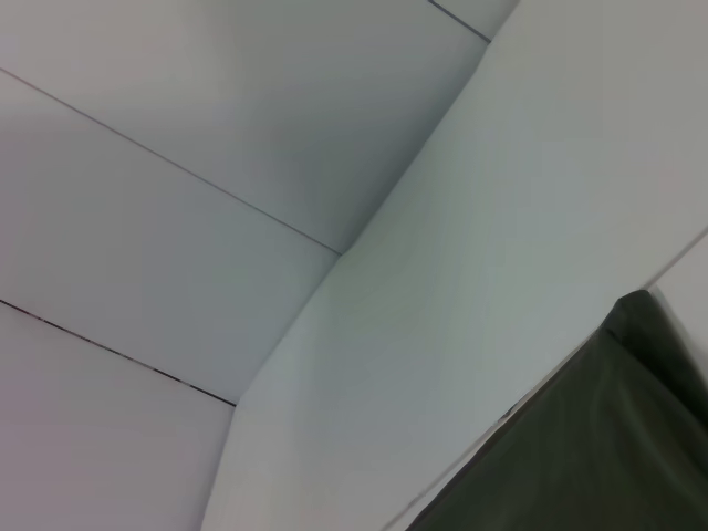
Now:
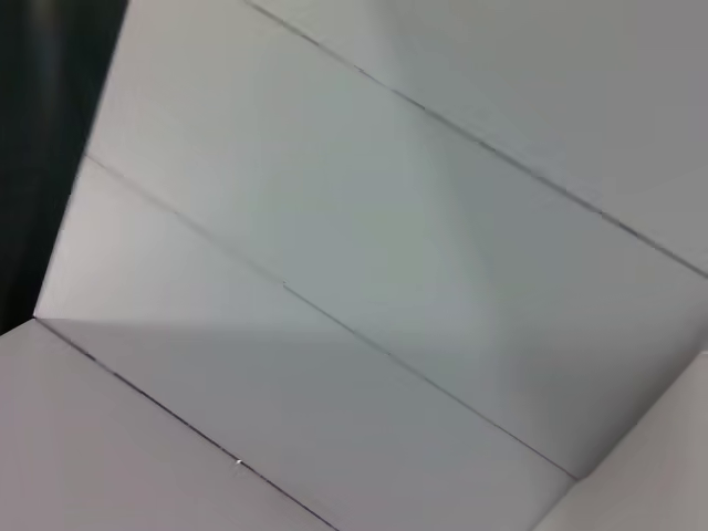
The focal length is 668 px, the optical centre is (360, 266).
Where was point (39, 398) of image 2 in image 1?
out of view
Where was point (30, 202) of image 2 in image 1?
out of view
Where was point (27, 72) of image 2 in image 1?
out of view
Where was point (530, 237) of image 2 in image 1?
out of view
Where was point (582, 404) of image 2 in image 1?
[340, 176]
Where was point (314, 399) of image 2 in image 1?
[36, 198]
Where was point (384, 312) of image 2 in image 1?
[108, 81]
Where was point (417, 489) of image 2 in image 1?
[175, 286]
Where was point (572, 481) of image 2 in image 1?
[333, 257]
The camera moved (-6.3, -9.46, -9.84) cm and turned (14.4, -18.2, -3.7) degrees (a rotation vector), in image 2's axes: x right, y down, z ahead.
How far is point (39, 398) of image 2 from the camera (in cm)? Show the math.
Same point in image 1: out of view, so can't triangulate
Depth by eye ~ 125.6 cm
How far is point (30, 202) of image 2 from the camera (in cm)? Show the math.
Same point in image 1: out of view, so can't triangulate
Depth by eye ~ 173.9 cm
